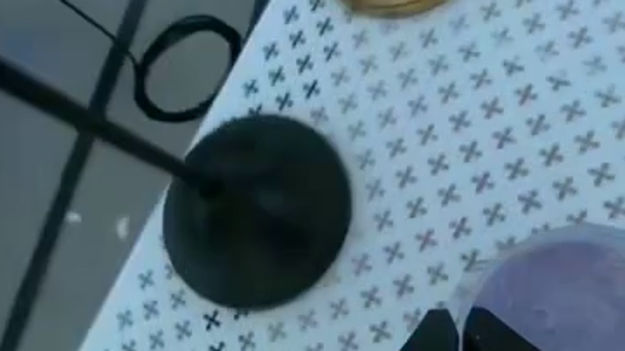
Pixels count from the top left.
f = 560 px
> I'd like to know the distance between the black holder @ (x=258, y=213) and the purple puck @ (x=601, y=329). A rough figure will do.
106 mm
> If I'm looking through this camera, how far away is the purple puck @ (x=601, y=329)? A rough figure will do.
140 mm
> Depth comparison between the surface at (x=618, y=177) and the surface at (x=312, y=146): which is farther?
the surface at (x=312, y=146)
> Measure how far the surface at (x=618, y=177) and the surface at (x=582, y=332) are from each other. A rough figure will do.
47 mm
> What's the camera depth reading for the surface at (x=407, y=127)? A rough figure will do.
186 mm
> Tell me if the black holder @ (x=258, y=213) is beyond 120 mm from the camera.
yes
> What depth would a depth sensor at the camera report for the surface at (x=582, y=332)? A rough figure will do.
141 mm
